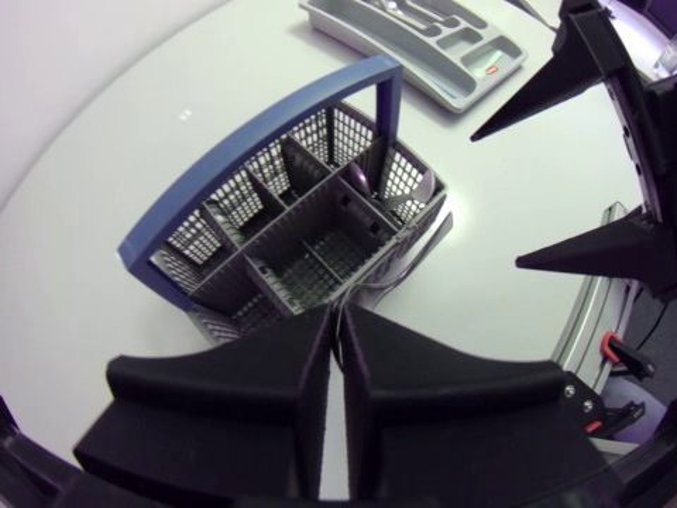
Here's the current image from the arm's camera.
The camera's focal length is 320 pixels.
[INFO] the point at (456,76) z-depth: 42.7 cm
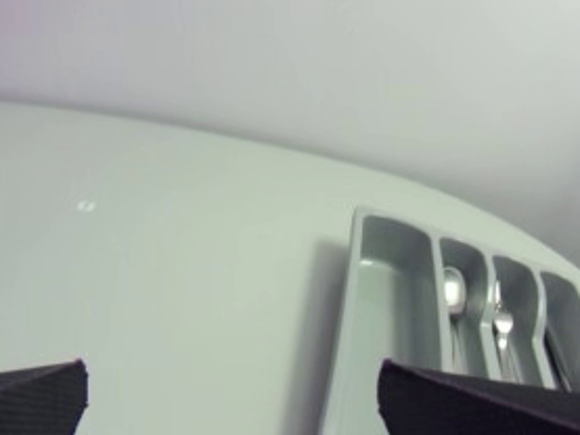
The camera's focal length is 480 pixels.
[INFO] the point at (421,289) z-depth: 44.6 cm
